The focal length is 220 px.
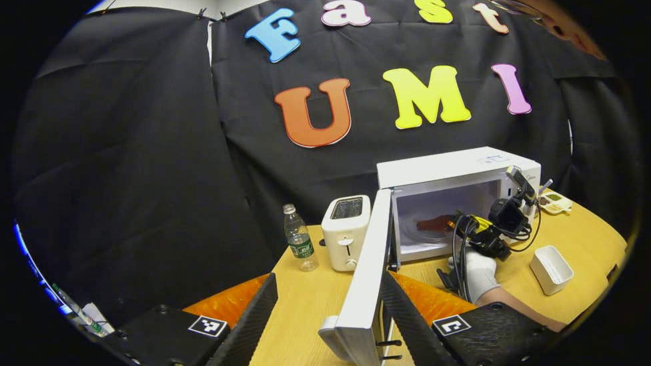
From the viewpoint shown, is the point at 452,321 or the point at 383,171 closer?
the point at 452,321

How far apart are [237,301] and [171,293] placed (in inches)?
30.75

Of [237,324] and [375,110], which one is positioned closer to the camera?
[237,324]

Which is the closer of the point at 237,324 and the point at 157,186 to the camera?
the point at 237,324

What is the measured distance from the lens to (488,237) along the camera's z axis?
0.28 meters

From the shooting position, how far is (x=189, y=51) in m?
0.59

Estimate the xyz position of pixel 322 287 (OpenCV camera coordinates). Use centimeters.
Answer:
(-0.9, 29.0, 46.6)

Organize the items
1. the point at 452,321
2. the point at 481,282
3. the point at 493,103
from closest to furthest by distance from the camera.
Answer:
1. the point at 452,321
2. the point at 481,282
3. the point at 493,103

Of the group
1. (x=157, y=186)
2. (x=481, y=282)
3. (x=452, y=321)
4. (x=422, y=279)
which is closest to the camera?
(x=452, y=321)

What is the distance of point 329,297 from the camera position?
0.42m

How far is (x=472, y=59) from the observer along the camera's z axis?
637 mm

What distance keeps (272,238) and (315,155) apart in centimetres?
48.3

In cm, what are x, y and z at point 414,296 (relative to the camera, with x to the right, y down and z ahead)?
(5.2, 7.6, 10.1)

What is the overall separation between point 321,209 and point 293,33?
0.90 metres

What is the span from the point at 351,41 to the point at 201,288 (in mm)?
1302

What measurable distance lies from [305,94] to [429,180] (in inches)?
24.91

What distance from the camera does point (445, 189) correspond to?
1.286 feet

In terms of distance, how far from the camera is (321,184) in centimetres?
86.0

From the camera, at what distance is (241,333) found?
2.68 inches

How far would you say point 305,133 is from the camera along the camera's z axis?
2.702 feet

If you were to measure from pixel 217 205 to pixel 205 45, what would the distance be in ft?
2.69

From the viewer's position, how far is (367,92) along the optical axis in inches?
30.31

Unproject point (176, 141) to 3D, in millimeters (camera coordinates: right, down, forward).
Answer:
(-537, -167, 615)
